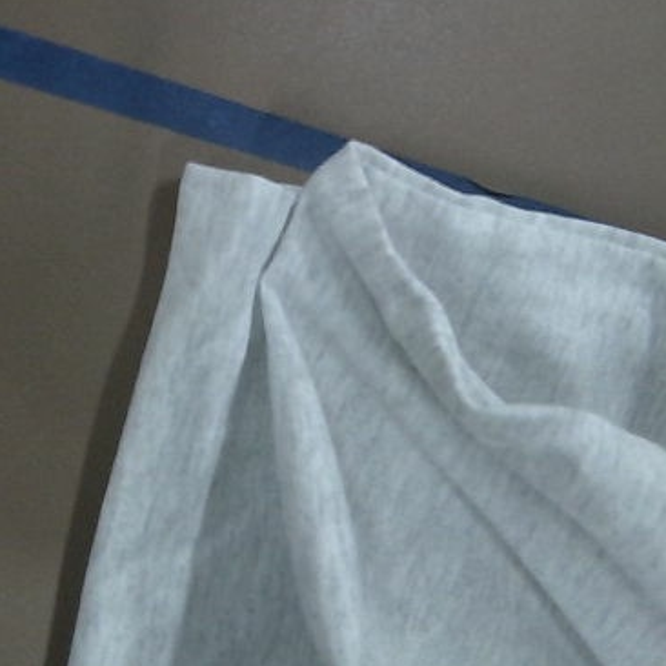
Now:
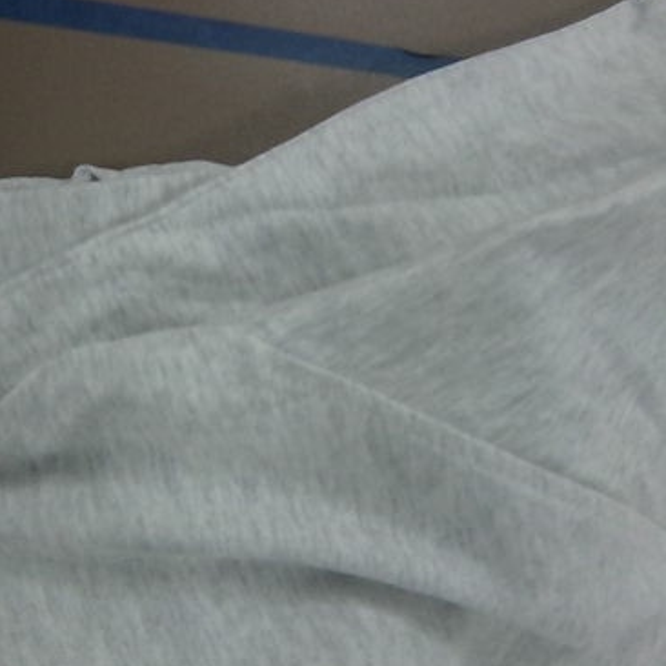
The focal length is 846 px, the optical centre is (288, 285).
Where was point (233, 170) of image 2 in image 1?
moved
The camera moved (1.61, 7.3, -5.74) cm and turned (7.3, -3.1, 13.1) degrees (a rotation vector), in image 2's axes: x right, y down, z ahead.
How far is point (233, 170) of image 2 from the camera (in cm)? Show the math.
Match in image 1: it moved, so can't triangulate
Depth ~ 23.1 cm
